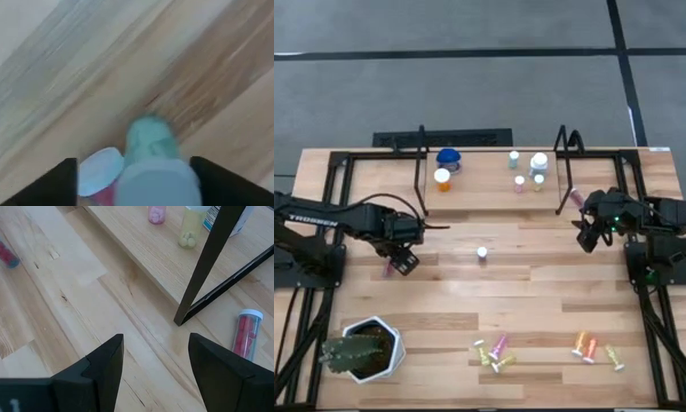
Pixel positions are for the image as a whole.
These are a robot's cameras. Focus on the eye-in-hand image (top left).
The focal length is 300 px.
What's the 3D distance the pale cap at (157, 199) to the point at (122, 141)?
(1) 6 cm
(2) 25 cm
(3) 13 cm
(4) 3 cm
1
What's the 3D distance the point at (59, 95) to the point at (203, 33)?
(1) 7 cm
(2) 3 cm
1
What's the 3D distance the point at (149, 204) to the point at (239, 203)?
3 cm
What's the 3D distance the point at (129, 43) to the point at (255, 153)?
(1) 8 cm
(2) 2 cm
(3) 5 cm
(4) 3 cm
1
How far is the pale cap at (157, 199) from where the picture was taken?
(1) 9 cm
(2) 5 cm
1
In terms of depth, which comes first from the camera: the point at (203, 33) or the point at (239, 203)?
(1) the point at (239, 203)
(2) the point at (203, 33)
1
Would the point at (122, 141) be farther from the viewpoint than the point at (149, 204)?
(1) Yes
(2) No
1
